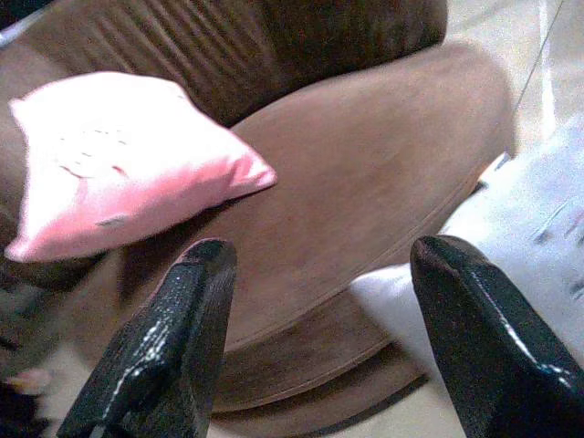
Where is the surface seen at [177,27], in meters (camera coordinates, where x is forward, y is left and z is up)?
(0.731, 0.234, 0.380)

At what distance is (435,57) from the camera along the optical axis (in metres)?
0.577

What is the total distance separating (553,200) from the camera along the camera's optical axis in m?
0.342

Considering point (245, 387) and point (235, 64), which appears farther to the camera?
point (235, 64)

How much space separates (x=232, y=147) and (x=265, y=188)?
0.064 m

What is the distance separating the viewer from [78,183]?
1.265 ft

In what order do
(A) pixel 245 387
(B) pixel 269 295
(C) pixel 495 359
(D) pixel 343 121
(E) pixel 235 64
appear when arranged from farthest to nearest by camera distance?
(E) pixel 235 64, (D) pixel 343 121, (A) pixel 245 387, (B) pixel 269 295, (C) pixel 495 359

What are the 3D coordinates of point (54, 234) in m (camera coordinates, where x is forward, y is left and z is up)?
(0.371, 0.242, -0.013)

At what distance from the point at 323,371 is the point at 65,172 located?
369mm

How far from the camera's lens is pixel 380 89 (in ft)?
1.771

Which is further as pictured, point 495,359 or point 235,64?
point 235,64

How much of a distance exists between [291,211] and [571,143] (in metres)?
0.289

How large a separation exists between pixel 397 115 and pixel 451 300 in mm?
436

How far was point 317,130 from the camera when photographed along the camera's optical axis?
0.529 m

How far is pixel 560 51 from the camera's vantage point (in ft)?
3.588

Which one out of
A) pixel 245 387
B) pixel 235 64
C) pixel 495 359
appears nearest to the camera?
pixel 495 359

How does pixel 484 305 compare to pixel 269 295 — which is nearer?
pixel 484 305

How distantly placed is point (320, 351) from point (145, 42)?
0.666m

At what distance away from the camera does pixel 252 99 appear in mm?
793

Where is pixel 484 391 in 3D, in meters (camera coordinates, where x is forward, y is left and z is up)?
(0.069, -0.035, -0.032)

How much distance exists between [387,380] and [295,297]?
0.806 feet

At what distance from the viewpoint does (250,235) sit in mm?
433

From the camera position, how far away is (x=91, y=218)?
382 mm
